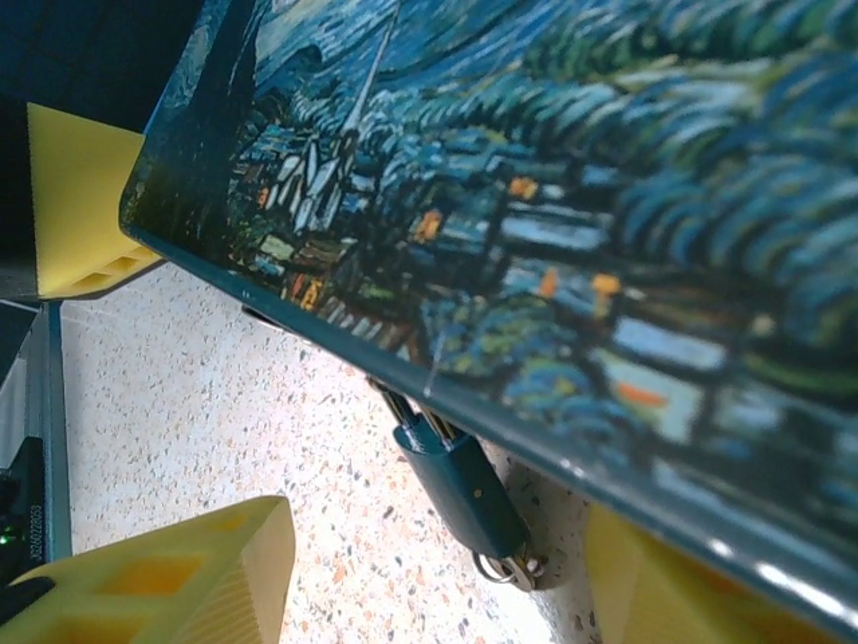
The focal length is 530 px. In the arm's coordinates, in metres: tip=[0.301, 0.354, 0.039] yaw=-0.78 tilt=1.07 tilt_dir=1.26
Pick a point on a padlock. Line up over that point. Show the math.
Padlock: at (453, 480)
Spot straight below the gripper: (456, 524)
Error right in the image ≈ 0.005 m
Error up in the image ≈ 0.006 m
Image right, in the arm's axes = (cos(yaw), sin(yaw)) = (cos(-0.78), sin(-0.78)) = (0.711, -0.703)
Image up, in the arm's axes = (-sin(yaw), cos(yaw)) = (0.703, 0.711)
Move = error right × image right + error up × image up = 0.005 × (0.711, -0.703) + 0.006 × (0.703, 0.711) = (0.008, 0.001) m
Goal = tip + move = (0.301, 0.354) + (0.008, 0.001) = (0.309, 0.355) m
Length of the move = √(0.008² + 0.001²) = 0.008 m
Already lined up (within 0.02 m)? 0.008 < 0.02, so yes
